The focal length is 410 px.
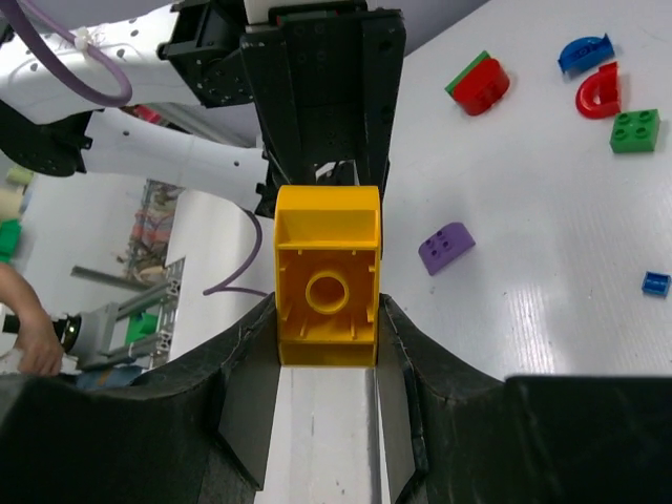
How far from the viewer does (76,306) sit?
1.954 metres

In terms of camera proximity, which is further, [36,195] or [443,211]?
[36,195]

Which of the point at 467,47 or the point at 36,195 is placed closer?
the point at 467,47

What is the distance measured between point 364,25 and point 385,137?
5.5 cm

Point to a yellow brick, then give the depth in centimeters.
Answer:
(327, 275), 11.8 centimeters

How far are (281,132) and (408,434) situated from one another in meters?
0.177

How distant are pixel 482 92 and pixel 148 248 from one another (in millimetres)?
2027

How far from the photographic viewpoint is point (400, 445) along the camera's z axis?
7.6 centimetres

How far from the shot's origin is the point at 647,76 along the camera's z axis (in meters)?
0.390

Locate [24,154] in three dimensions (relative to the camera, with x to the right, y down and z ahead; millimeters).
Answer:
(-320, -95, 408)

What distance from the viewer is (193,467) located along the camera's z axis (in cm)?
6.4

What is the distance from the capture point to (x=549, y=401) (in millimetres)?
33

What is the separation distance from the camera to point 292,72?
20.6 cm

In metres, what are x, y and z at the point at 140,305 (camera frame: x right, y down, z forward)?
(-0.482, 0.130, 0.968)

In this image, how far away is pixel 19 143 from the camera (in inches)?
15.57

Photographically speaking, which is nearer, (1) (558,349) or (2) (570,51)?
(1) (558,349)

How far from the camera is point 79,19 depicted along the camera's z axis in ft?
2.023

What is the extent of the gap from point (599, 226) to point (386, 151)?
261 mm
